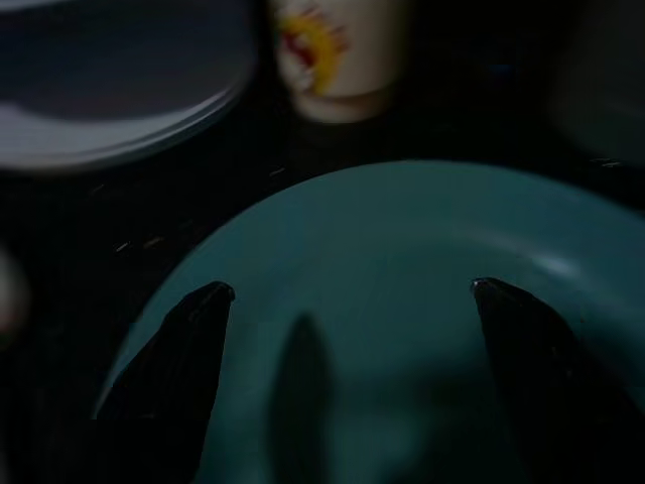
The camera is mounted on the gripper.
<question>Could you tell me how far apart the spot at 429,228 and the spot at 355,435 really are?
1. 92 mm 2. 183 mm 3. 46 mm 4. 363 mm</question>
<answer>1.</answer>
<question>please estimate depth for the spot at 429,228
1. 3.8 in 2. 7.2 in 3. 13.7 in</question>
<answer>2.</answer>
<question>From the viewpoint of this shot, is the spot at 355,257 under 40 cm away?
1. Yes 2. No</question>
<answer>1.</answer>
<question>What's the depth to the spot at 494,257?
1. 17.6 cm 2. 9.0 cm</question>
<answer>1.</answer>
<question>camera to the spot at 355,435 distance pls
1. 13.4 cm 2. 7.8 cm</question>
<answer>1.</answer>
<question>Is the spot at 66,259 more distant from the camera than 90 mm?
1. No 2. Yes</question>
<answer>2.</answer>
